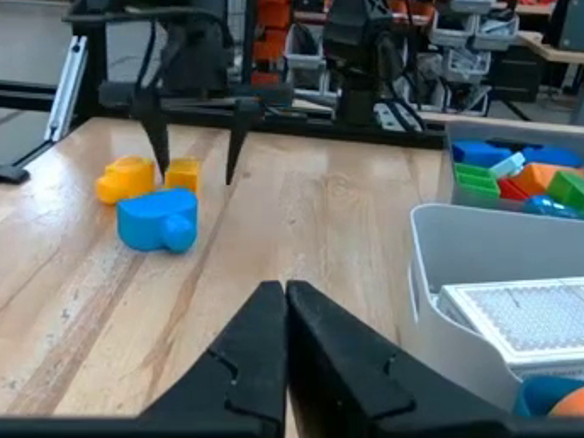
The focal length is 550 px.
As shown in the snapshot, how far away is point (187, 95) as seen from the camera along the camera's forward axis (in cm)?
47.3

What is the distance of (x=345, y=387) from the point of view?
67 millimetres

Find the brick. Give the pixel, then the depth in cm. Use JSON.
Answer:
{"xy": [182, 170], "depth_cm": 52.0}

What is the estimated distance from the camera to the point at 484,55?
224.6cm

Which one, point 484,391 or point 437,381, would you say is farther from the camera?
point 484,391

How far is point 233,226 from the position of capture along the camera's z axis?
49.4 centimetres

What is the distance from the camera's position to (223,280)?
0.414 metres

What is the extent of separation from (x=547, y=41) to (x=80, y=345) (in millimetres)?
2407

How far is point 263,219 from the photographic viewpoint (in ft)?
1.676

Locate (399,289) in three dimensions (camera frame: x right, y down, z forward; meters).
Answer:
(0.080, 0.053, 0.432)

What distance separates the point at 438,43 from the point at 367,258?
6.576 ft

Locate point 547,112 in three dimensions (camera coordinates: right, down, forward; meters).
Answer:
(1.550, -0.653, 3.557)

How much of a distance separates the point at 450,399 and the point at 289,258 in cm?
39.0

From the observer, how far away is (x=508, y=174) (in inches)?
19.54

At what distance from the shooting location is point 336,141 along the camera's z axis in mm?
732

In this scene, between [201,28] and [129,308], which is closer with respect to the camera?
[129,308]

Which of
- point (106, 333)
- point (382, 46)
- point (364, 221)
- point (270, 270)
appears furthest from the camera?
point (382, 46)

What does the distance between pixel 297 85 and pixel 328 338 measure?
2529mm
